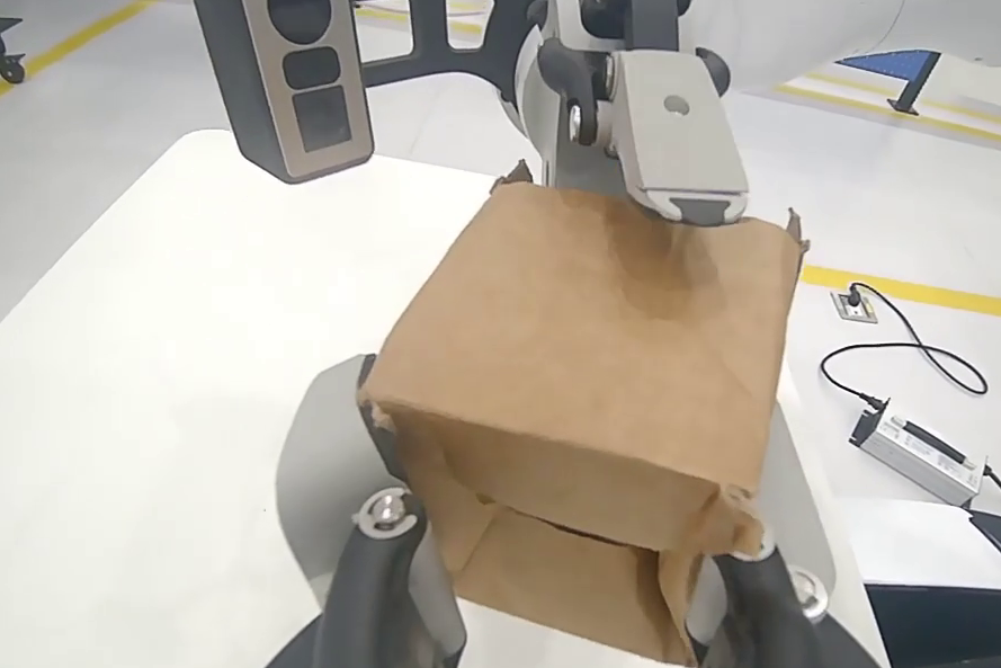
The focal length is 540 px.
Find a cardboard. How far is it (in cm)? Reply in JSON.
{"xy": [575, 388], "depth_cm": 10.2}
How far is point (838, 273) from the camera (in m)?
1.722
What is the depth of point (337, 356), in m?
0.383
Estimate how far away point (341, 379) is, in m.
0.104
